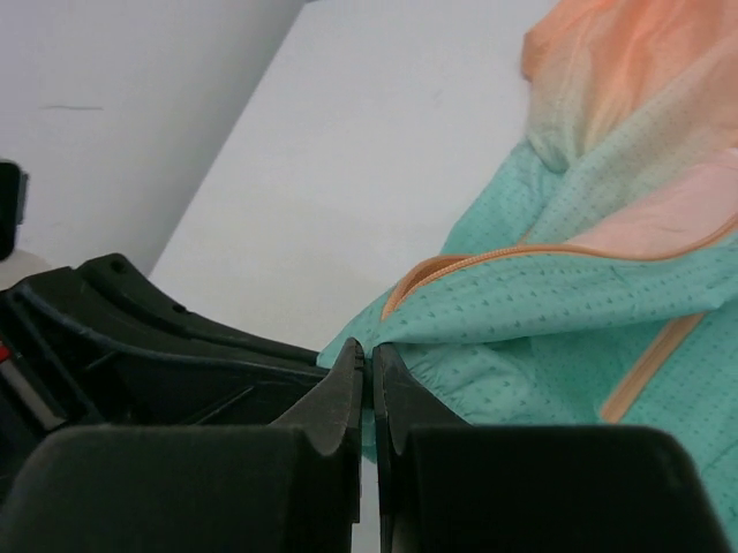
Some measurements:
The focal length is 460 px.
Using depth, how far is the surface at <310, 149> from the surface at <588, 322> (m)? Format: JSON
=> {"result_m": 0.467}
Using depth, how far is the surface at <409, 135> from the surface at <601, 260> (m)? Format: JSON
=> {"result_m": 0.338}
Using depth, how far is the surface at <608, 128> from the surface at <293, 366> (m)? Format: JSON
=> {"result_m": 0.315}
Which of the surface at <310, 149> and the surface at <305, 410> is at the front, depth-wise? Format: JSON
=> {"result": "surface at <305, 410>"}
Under 0.18 m from the camera, the surface at <608, 128>? Format: JSON
=> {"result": false}
I want to know how far the surface at <293, 366> is from the camera. (in m) Format: JSON
=> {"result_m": 0.170}
Quick one: the surface at <601, 260> nearer the lens than the surface at <409, 135>? Format: JSON
=> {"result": true}
Is the surface at <588, 322> more distant from the camera than 0.07 m? Format: JSON
=> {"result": true}
